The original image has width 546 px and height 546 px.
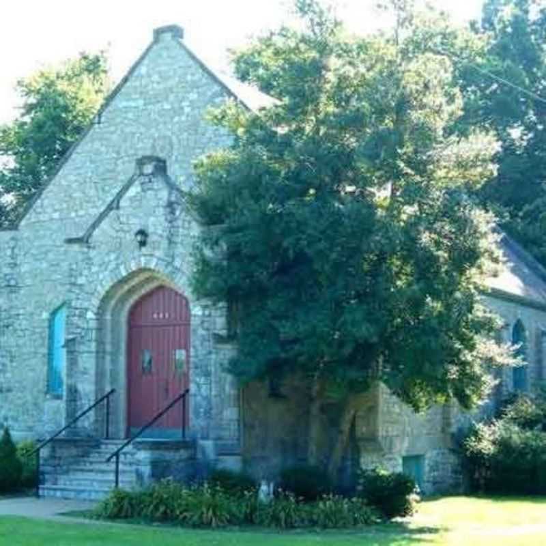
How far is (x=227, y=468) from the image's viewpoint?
20359 millimetres

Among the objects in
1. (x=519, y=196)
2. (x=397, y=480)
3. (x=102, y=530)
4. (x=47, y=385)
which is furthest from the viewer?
(x=519, y=196)

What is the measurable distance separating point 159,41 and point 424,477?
12.7 m

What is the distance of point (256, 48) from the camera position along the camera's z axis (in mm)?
31594

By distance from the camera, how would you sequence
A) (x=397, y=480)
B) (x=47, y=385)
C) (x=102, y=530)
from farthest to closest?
(x=47, y=385) > (x=397, y=480) > (x=102, y=530)

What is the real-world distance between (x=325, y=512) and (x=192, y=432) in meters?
4.48

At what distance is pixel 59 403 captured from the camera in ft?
79.1

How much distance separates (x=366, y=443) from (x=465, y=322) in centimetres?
472

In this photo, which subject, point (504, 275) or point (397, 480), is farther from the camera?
point (504, 275)

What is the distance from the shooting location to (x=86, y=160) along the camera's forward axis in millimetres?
28312

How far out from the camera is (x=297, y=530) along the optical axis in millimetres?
17469

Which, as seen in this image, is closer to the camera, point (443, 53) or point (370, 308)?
point (370, 308)

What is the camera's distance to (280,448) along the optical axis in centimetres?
2155

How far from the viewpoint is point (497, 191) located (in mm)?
44344

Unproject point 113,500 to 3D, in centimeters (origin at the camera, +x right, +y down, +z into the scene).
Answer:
(-270, 386, 1820)

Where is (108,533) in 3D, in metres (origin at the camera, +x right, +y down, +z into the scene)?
(-2.44, 3.86, 15.91)

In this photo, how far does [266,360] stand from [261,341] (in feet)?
1.31

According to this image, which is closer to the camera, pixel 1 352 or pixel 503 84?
pixel 1 352

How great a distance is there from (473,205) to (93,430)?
951cm

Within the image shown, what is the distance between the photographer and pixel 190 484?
66.5 feet

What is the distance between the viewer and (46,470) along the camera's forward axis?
71.7ft

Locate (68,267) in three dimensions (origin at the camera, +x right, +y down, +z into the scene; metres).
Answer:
(-5.37, -0.15, 28.20)

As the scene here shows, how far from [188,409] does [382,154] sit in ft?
23.2
